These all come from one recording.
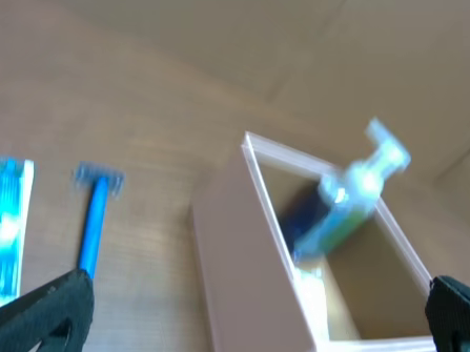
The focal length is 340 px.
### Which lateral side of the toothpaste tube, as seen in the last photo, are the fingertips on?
right

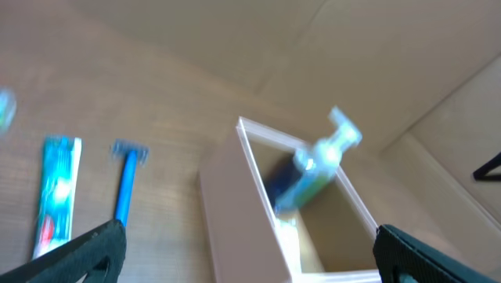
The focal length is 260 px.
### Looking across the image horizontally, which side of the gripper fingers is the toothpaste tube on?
left

